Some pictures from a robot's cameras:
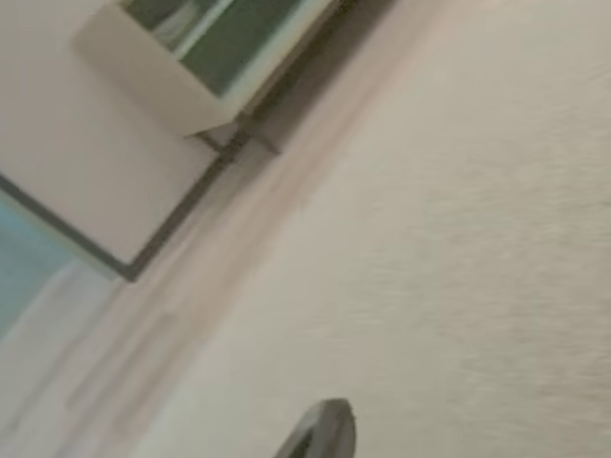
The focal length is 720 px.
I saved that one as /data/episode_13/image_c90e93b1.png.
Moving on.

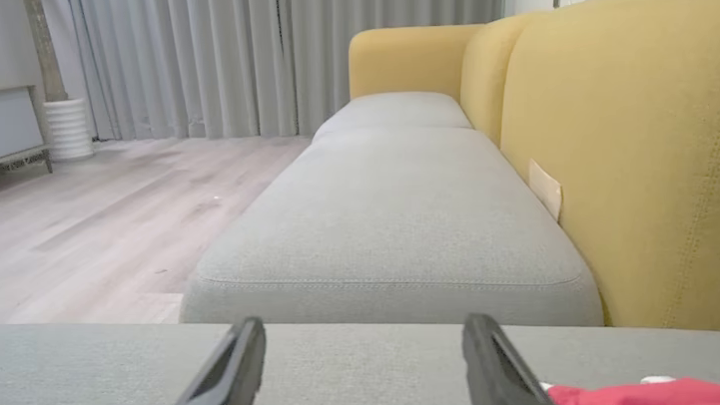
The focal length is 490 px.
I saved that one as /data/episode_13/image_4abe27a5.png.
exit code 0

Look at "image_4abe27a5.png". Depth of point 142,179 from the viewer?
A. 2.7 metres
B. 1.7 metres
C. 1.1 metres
A
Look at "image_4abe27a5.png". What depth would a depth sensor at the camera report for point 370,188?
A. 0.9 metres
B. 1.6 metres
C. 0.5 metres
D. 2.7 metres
A
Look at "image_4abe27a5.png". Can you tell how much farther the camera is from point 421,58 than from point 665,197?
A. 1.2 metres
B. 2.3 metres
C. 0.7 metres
B
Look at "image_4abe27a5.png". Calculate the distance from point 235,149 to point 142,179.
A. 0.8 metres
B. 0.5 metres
A
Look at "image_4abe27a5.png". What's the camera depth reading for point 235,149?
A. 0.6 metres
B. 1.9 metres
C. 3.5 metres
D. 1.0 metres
C
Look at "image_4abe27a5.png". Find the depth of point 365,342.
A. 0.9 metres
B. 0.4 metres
B
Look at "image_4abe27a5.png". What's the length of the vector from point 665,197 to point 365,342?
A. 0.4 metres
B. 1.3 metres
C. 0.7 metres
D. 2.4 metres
A
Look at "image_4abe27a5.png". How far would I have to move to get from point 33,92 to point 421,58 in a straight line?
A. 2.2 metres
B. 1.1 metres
A
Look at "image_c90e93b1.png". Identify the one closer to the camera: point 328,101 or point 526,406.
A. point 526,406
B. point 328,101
A
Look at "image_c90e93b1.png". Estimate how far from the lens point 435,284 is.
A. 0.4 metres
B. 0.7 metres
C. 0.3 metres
C
